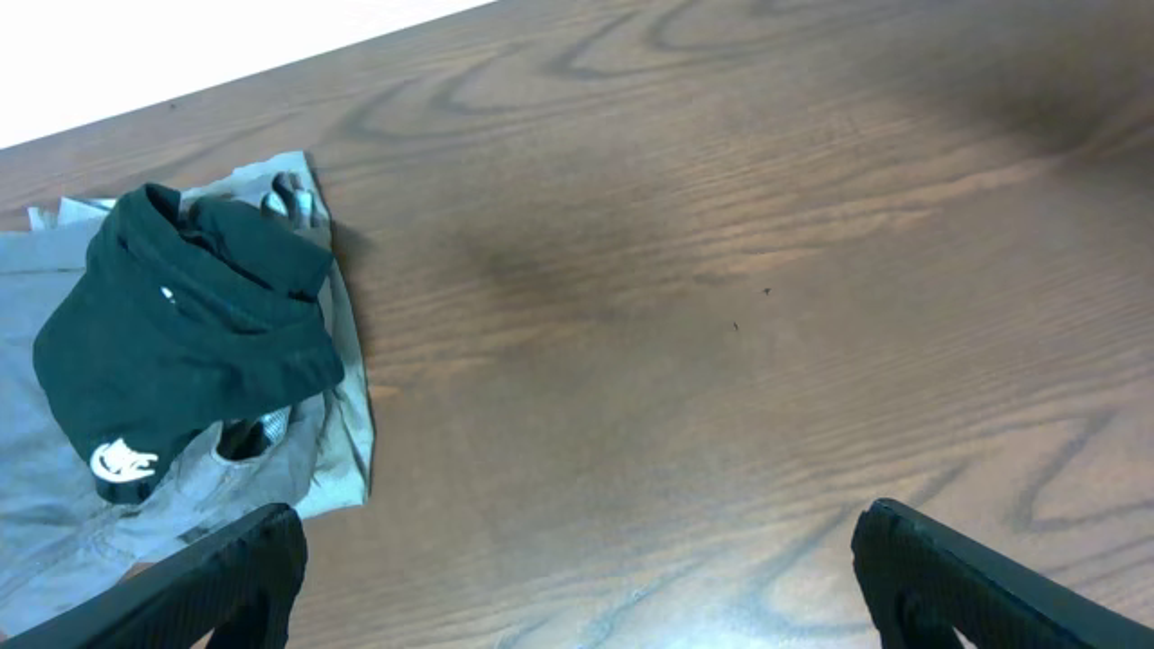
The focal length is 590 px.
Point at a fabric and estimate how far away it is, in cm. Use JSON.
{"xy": [183, 341], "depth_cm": 35.5}
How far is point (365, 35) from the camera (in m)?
0.56
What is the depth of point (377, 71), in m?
0.55
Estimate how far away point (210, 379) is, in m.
0.34
